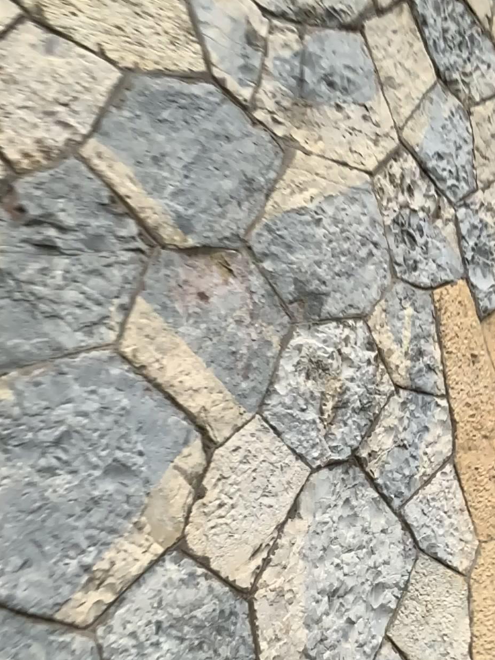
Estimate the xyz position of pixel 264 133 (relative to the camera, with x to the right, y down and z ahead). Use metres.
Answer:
(0.04, -0.44, 1.93)

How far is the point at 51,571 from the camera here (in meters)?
1.49

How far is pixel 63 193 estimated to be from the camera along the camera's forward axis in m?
1.56

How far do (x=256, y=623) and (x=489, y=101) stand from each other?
5.44ft

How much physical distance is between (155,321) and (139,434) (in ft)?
0.73

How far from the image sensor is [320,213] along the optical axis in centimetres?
202

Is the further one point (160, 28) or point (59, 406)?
point (160, 28)

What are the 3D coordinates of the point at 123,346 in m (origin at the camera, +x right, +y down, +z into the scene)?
(-0.23, 0.03, 1.63)

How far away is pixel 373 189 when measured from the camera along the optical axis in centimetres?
216

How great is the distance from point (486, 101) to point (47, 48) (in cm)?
147

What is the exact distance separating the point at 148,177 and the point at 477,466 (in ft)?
4.25

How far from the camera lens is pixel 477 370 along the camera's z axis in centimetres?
243

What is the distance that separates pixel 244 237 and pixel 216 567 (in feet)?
2.27

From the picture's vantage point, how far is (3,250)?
1473 millimetres

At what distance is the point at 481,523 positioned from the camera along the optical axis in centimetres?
240

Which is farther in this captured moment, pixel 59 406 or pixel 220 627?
pixel 220 627

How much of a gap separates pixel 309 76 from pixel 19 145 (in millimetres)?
809

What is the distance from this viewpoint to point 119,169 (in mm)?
1641

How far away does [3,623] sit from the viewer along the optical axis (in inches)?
56.1

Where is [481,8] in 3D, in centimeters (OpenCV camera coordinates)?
(70, -96, 255)
